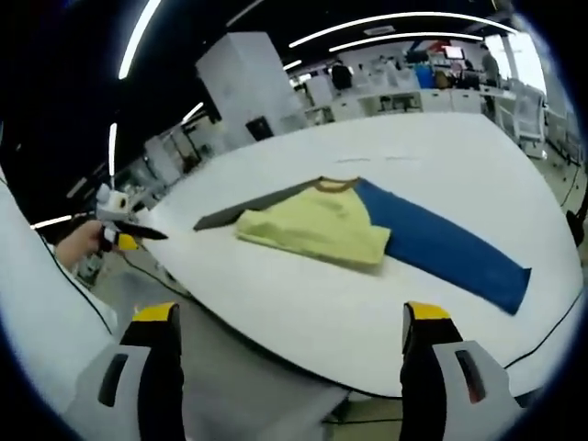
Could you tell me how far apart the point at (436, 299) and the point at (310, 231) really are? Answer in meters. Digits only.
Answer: 0.251
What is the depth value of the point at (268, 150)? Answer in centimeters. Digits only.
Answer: 114.1
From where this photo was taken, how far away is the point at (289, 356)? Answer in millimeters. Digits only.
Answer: 216
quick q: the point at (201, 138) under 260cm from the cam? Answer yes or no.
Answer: No
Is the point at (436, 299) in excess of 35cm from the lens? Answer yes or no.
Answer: No
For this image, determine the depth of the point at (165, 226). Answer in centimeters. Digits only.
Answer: 87.4
